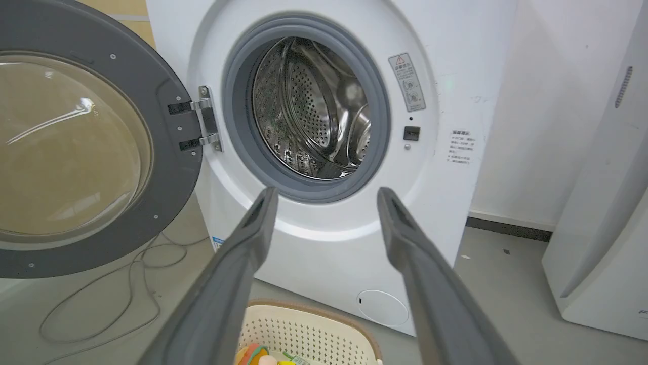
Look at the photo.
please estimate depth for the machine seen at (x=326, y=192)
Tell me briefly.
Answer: Measured from the camera, the machine seen at (x=326, y=192) is 48.8 centimetres away.
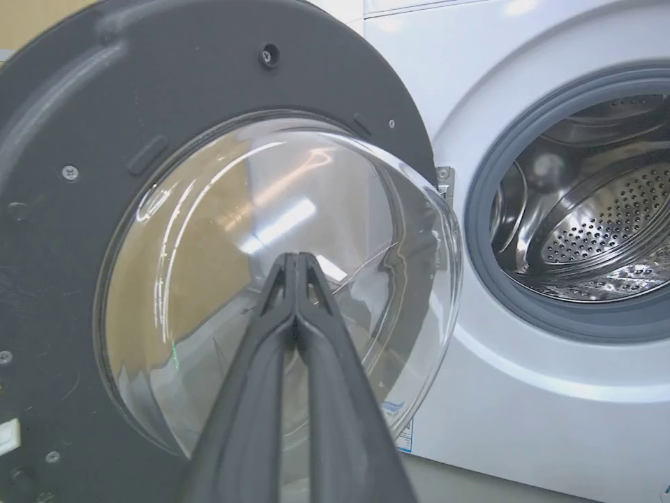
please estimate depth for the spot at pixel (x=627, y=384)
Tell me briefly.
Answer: Measured from the camera, the spot at pixel (x=627, y=384) is 48.3 centimetres away.
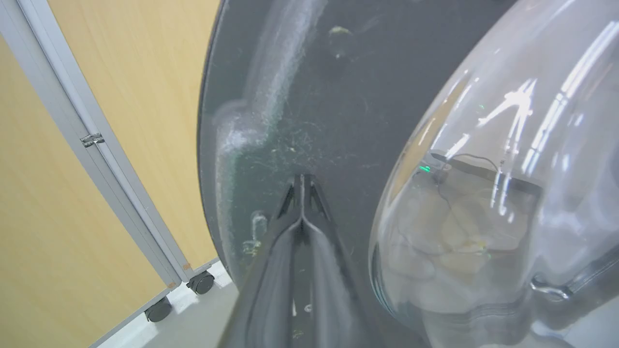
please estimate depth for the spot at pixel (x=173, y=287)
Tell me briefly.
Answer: Measured from the camera, the spot at pixel (x=173, y=287) is 61.4 centimetres away.
